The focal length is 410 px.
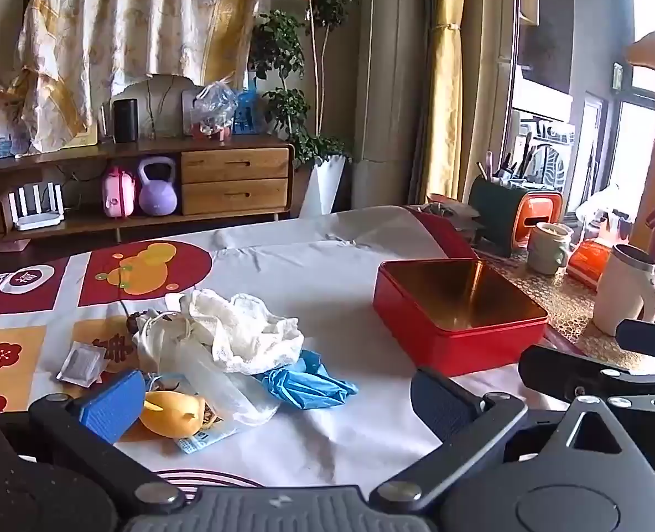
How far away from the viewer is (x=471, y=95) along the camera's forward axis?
183.4 centimetres

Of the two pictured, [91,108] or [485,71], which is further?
[485,71]

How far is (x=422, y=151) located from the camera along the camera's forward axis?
1.944 metres

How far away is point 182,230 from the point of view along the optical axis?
194.0cm

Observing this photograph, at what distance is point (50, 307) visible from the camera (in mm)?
500

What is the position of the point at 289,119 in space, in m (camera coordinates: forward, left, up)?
(1.975, 0.177, 0.733)

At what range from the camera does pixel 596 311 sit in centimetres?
59.9

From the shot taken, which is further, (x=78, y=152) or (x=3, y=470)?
(x=78, y=152)

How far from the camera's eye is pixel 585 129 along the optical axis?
241.7 cm

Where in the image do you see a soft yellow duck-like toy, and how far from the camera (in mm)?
(172, 412), 319 mm

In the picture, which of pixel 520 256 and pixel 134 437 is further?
pixel 520 256

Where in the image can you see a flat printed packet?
(203,438)

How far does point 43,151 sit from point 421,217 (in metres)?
1.766

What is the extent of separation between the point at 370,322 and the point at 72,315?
0.414m

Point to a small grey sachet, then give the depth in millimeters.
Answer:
[81,361], 386 millimeters

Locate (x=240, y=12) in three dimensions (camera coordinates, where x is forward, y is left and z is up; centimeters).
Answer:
(173.9, 39.4, 125.7)

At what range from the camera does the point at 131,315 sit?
0.482 metres

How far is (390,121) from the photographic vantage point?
6.467 feet

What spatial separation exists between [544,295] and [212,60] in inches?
70.63

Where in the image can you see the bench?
(338, 457)

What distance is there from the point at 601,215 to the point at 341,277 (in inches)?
106.88

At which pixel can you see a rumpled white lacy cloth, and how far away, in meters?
(244, 329), 0.423 meters

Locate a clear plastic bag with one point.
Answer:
(222,385)
